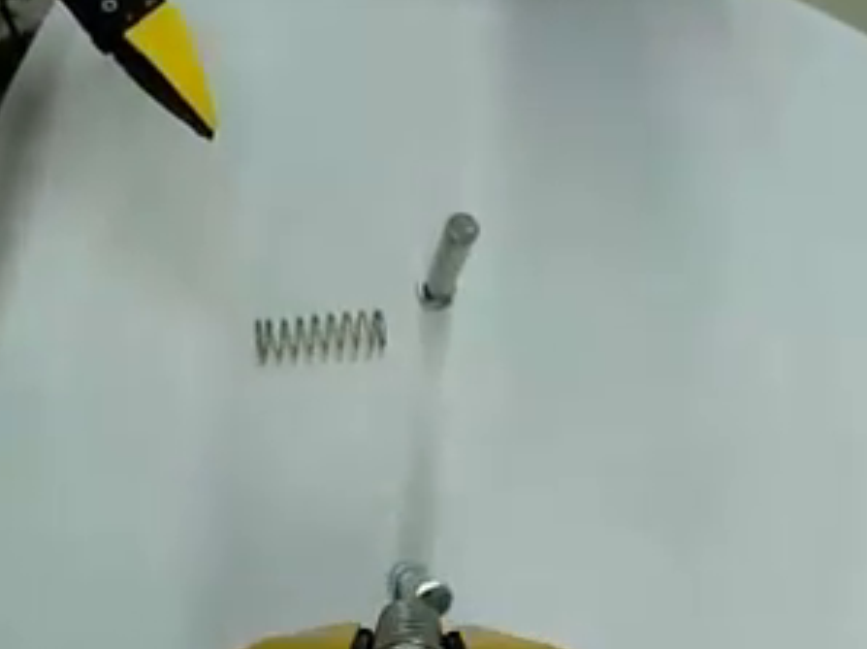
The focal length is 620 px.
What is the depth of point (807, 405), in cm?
26.6
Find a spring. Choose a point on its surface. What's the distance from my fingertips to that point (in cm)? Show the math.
Where the fingertips would meet: at (414, 646), depth ≈ 12.5 cm
Spring: at (324, 336), depth ≈ 25.1 cm
Forward = object depth − fingertip depth = 25.1 − 12.5 = 12.6 cm
Right of the fingertips ≈ -3.3 cm
Down from the fingertips ≈ -7.4 cm
Distance = √(forward² + right² + down²) = √(12.6² + (-3.3)² + (-7.4)²) = 15.0 cm
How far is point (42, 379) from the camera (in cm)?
23.3
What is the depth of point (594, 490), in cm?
24.4
